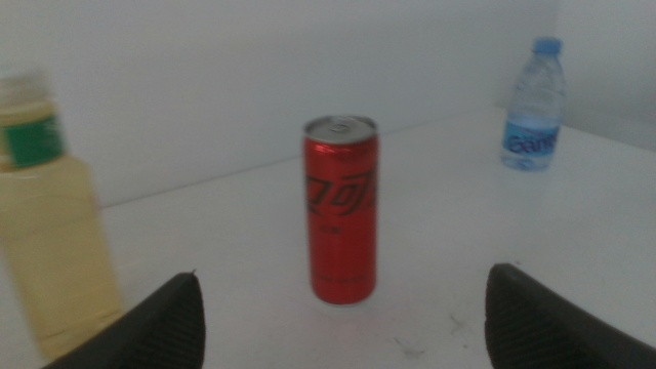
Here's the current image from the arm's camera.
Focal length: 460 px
The depth of the spot at pixel (415, 236) is forty-seven centimetres.
Between the yellow bottle at pixel (52, 214) and the spot at pixel (423, 320), the one closer to the camera is the yellow bottle at pixel (52, 214).
Straight-line distance, the can at pixel (340, 208) to the yellow bottle at pixel (52, 214): eighteen centimetres.
The estimated distance from the spot at pixel (174, 33) to the spot at pixel (584, 73) is seventy-four centimetres.
The spot at pixel (529, 226) and the spot at pixel (141, 287) are thirty-eight centimetres apart.
